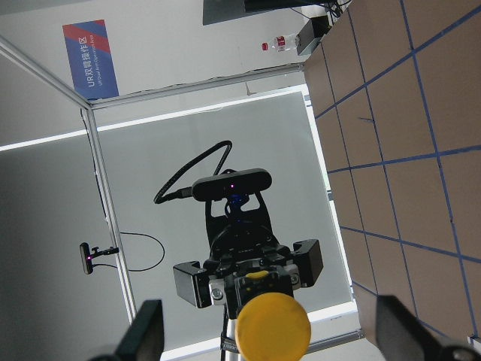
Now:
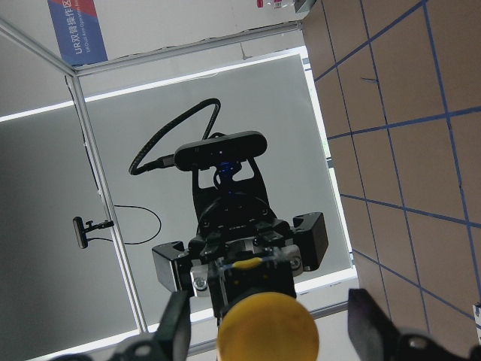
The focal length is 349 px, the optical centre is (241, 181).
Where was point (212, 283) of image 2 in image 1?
[228, 291]
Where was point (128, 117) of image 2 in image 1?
[136, 147]
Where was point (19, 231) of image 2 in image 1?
[22, 256]
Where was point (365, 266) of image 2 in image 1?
[365, 299]
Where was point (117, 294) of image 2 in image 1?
[116, 323]
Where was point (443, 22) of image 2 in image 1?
[431, 72]
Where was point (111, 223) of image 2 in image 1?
[116, 250]
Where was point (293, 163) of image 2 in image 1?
[294, 195]
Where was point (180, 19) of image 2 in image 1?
[189, 57]
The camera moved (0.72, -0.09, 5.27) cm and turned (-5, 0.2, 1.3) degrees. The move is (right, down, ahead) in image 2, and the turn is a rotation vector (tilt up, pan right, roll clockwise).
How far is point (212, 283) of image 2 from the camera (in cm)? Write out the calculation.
Match in image 1: (228, 291)
Lens distortion: small
With the camera's turn undone = (228, 291) rotated by (5, -0.2, -1.3) degrees = (229, 259)
Shift in y = 259 - 283 = -24 px
Pixels from centre = 259 - 181 = 78 px
Depth = (focal length * move down - pixels from centre * move ahead) / shift = (349 * (-0.09) - 78 * 5.27) / (-24) = (-31.41 - 411.06) / (-24) = -442.47 / (-24) = 18.4 cm
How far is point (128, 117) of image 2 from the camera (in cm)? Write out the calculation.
Match in image 1: (136, 147)
Lens distortion: small
With the camera's turn undone = (136, 147) rotated by (5, -0.2, -1.3) degrees = (132, 118)
Shift in x = 132 - 128 = 4 px, too small to triangulate
Estimated depth ~ 245.4 cm
